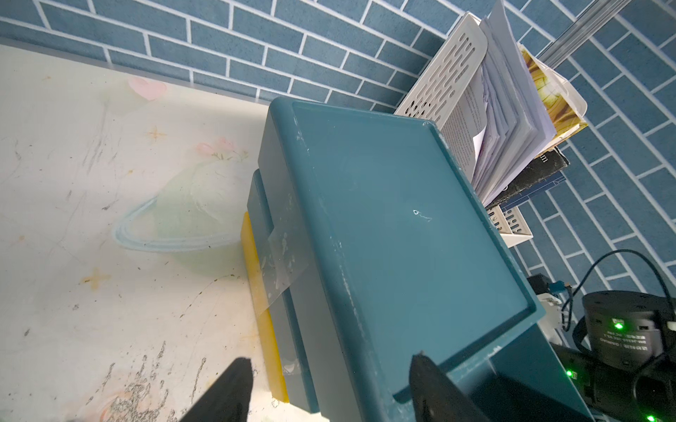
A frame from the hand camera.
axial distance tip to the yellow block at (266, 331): 0.132 m
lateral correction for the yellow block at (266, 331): left
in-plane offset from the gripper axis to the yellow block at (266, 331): left: 0.076 m; down: 0.144 m
